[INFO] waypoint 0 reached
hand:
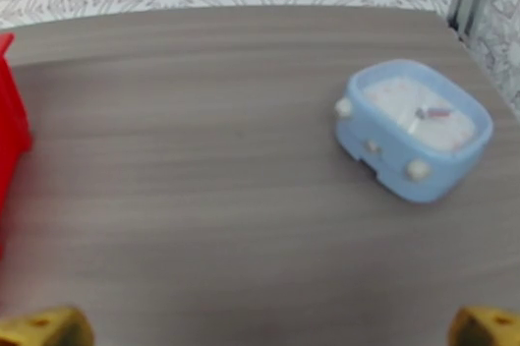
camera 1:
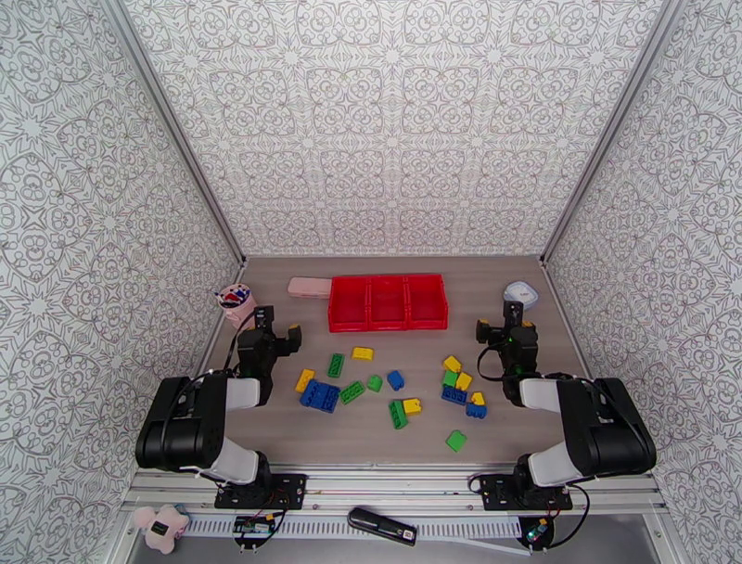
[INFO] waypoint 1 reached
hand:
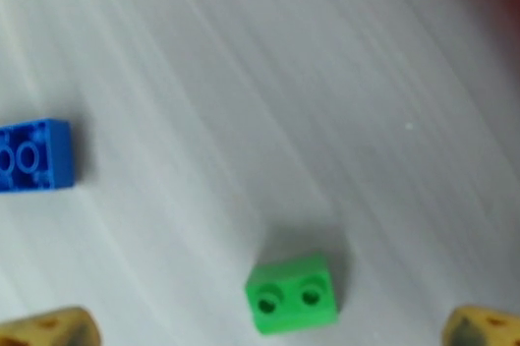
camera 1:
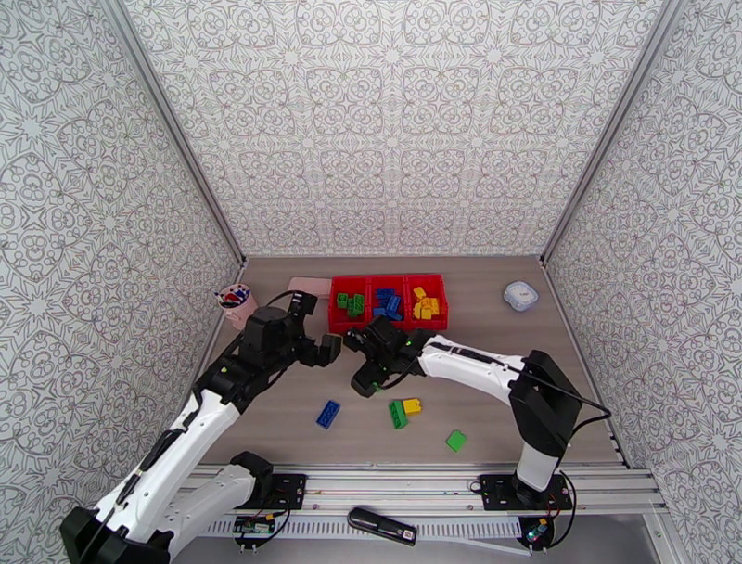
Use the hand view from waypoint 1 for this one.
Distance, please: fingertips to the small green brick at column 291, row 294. approximately 5.3 cm
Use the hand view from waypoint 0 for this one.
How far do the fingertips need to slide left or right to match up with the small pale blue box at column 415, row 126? 7.9 cm to the right
